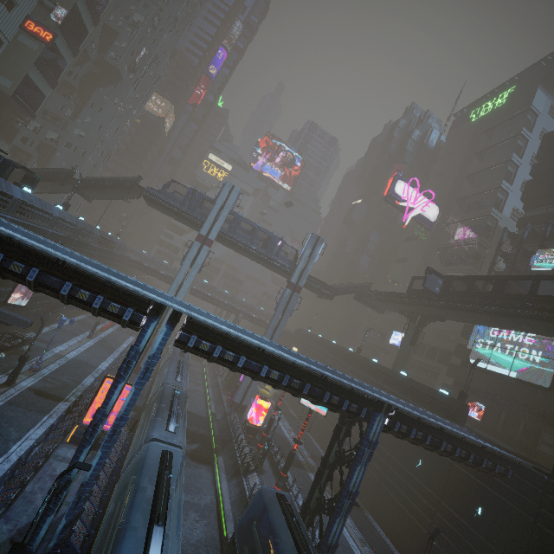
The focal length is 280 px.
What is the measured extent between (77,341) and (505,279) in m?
49.7

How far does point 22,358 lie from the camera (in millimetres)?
21734

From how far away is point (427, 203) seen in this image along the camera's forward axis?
61438mm

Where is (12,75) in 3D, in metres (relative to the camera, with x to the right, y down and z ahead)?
(-33.09, -25.18, 34.66)

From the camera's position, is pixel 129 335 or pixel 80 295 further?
pixel 129 335

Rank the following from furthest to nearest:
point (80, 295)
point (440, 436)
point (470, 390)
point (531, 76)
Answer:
1. point (531, 76)
2. point (470, 390)
3. point (440, 436)
4. point (80, 295)

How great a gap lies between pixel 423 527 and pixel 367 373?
1684cm

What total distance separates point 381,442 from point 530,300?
2065 cm

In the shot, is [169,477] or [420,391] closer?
[169,477]

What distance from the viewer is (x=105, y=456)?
1245 centimetres

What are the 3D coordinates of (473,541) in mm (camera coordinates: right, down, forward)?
(14256, 19228, 20141)

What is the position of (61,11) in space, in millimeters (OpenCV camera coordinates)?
(-28166, -34601, 36125)

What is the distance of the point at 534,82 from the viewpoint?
56.0 meters

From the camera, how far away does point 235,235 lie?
1522 inches

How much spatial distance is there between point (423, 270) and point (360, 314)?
70.0 ft

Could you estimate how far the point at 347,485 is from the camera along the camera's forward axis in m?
15.9

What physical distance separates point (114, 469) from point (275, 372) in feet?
44.4

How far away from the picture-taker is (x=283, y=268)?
4088cm

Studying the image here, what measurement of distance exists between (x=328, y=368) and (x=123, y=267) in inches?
2054

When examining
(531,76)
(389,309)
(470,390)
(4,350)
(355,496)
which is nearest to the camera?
(355,496)

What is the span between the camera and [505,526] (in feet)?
62.8

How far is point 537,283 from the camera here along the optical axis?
2478 cm

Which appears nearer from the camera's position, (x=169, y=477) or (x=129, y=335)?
(x=169, y=477)
